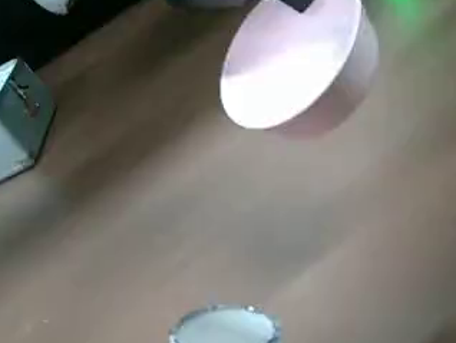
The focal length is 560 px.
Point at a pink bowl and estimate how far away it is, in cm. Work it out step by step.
Location: (297, 69)
Opposite edges: (226, 113), (366, 17)
Span in pixels = √((366 − 226)² + (113 − 17)²) = 170 px
True span ≈ 10.5 cm
Depth = focal length × true span ÷ span in pixels = 560 × 10.5 ÷ 170 = 34.6 cm
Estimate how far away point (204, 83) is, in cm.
92.2
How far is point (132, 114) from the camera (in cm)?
96.1
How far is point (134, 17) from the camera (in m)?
1.392
